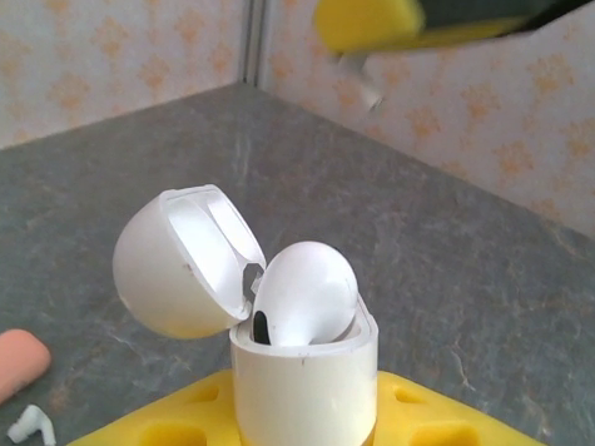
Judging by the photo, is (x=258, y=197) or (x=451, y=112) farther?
(x=451, y=112)

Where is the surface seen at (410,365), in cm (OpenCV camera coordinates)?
(9.4, 11.8, 41.0)

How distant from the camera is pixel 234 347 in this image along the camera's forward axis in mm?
64

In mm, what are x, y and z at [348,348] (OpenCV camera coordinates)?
(6, 16, 62)

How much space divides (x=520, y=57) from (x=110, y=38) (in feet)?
1.794

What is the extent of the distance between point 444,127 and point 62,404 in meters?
0.616

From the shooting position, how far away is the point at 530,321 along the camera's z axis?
474 millimetres

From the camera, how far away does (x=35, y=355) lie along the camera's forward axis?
343 mm

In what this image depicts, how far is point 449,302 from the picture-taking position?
1.576 feet

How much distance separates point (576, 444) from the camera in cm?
37.2

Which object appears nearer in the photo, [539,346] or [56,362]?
[56,362]

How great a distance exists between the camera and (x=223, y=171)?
0.615m

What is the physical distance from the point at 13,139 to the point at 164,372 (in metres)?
0.420

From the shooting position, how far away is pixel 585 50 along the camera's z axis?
590 mm

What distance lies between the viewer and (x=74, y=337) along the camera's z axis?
15.01 inches

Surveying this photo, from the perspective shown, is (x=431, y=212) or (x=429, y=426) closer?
(x=429, y=426)

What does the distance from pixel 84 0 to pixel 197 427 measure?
0.676m

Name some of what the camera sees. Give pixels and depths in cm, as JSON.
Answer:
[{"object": "upright open case", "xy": [305, 419], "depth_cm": 6.0}]
